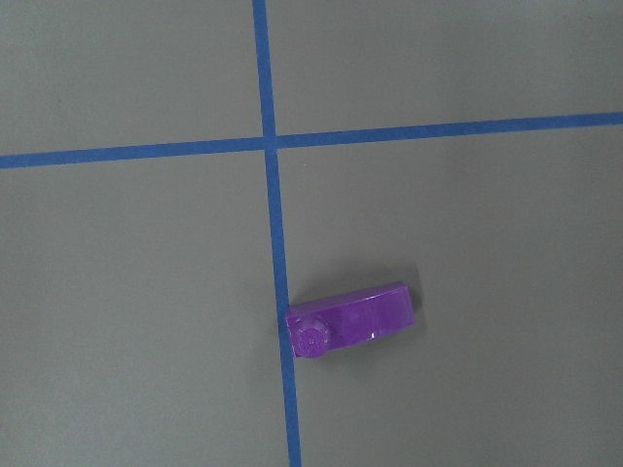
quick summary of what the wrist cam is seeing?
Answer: A purple block-like piece with a round feature at one end sits on a plain grey surface, next to one of two crossing blue lines.
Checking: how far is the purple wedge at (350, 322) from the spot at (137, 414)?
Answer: 18.6 cm.
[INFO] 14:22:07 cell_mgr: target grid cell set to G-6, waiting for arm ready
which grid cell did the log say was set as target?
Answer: Grid cell G-6
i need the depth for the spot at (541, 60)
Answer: 35.0 cm.
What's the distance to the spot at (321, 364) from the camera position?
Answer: 35.8 cm.
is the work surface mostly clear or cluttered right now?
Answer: It's mostly clear.
